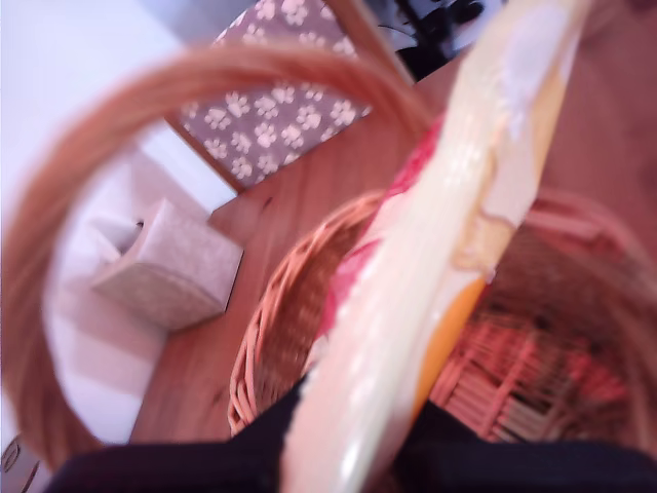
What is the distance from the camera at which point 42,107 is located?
1.996 ft

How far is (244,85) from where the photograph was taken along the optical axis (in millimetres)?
131

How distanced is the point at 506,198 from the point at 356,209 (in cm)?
18.5

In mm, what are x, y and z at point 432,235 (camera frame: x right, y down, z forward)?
(15, -3, 74)

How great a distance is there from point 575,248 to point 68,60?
72.1cm

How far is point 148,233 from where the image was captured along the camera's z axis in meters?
0.51

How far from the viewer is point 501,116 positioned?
0.08 m

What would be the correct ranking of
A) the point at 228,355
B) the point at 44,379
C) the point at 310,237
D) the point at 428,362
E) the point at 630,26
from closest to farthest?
the point at 428,362 < the point at 44,379 < the point at 310,237 < the point at 630,26 < the point at 228,355

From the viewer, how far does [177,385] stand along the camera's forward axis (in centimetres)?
54.2

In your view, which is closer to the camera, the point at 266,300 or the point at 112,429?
the point at 266,300

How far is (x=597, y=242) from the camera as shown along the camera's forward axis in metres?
0.18

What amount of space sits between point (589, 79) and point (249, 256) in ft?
1.34

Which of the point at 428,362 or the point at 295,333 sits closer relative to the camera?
the point at 428,362

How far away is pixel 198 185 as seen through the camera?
0.76 meters

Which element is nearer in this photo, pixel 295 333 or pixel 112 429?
pixel 295 333

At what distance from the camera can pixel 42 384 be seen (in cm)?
11.2

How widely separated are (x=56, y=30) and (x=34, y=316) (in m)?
0.72

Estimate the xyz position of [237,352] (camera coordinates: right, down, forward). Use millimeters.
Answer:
(-104, 107, 495)

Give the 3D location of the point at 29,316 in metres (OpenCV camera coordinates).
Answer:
(-0.069, 0.015, 0.106)

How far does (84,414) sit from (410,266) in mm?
566

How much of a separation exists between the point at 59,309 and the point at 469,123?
58.1 cm

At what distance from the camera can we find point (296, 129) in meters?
0.63

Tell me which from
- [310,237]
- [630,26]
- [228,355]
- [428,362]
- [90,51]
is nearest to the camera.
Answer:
[428,362]
